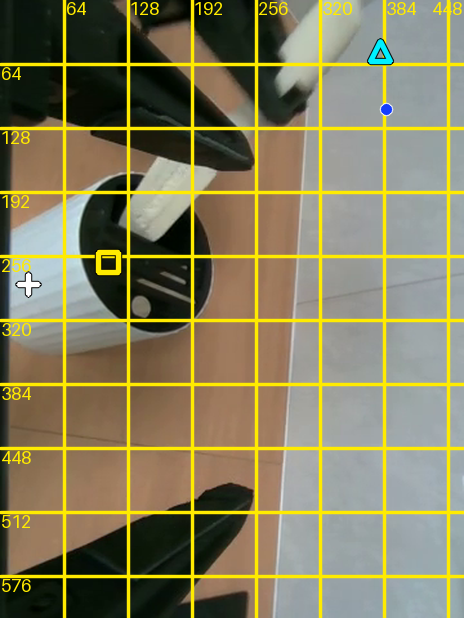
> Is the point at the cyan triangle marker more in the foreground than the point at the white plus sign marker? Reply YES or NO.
NO
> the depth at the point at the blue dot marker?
about 92 cm
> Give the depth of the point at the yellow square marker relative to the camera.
about 34 cm
